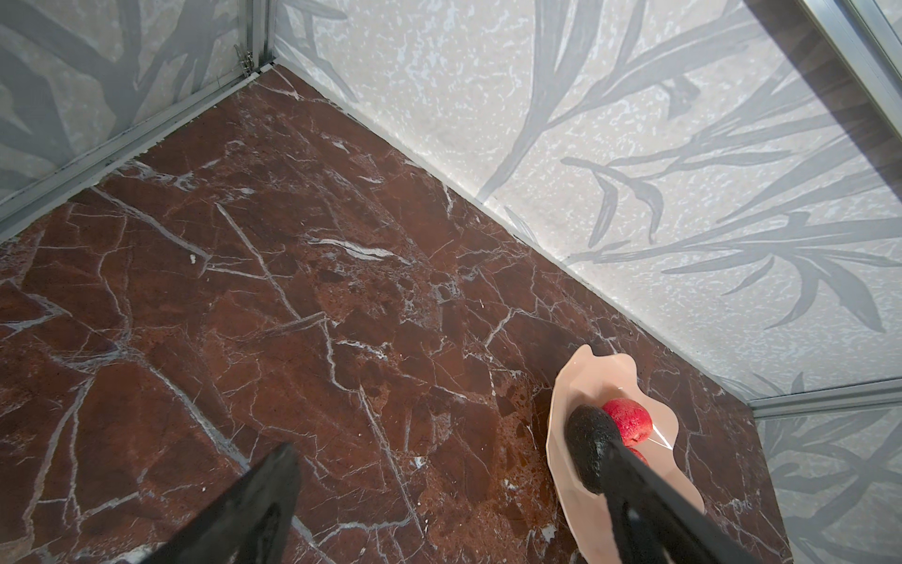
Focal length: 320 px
Question: What's the left-right separation from the fingertips to the dark avocado located at (590,427) in cm?
Answer: right: 16.9 centimeters

Question: the depth at the peach bowl located at (593,380) in cm?
Answer: 44.4 centimeters

Question: Give the straight-line distance between the red apple located at (625,410) and the tool tip. In cm, please.
Answer: 39.7 centimeters

Question: How far do I need to slide sideways to line up with the peach bowl located at (593,380) in cm?
Answer: right: 20.3 centimeters

